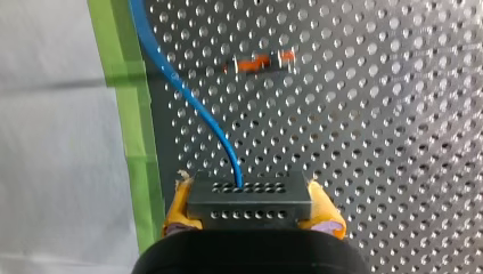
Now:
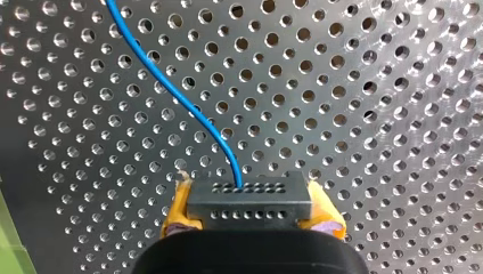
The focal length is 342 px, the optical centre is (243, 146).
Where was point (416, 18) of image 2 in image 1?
[456, 206]
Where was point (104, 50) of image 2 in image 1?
hidden
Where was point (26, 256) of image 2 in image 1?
out of view
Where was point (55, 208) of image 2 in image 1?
out of view
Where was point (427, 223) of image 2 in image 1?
out of view
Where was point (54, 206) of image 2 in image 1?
out of view
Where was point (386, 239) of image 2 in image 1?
out of view
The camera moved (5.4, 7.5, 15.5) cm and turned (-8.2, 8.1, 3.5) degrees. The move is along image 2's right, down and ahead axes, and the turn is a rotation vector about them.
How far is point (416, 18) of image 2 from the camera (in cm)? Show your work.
Same point in image 1: (456, 206)
Lens distortion: small
Corrected for the turn = (456, 206) rotated by (8.2, -8.1, -3.5) degrees = (393, 143)
Parallax in y = 143 - 18 = 125 px
Pixels from centre = 143 - 146 = -3 px
Depth = (focal length × move down - pixels from centre × move ahead) / parallax = (342 × 7.5 - (-3) × 15.5) / 125 = (2565 - (-46.5)) / 125 = 2611.5 / 125 = 20.9 cm
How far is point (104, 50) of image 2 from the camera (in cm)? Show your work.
Same point in image 1: hidden, so can't triangulate
Depth ≈ 23.4 cm
